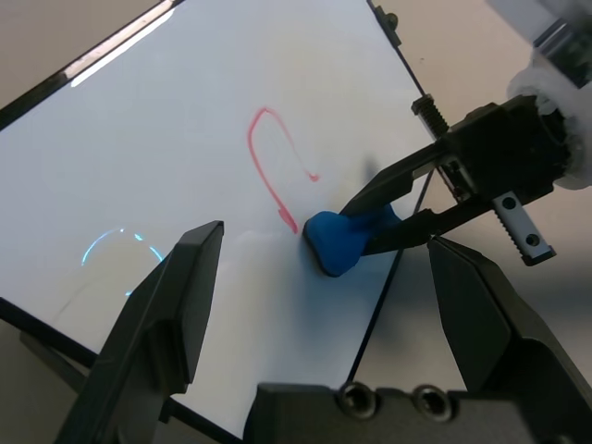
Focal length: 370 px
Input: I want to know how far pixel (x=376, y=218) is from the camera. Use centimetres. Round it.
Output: 24
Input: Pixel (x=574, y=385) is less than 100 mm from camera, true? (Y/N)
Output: Y
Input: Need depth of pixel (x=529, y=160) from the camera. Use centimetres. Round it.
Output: 18
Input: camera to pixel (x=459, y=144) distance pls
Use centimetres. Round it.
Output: 19
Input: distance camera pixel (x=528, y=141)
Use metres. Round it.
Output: 0.18
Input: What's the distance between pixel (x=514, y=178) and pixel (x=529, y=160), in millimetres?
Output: 11
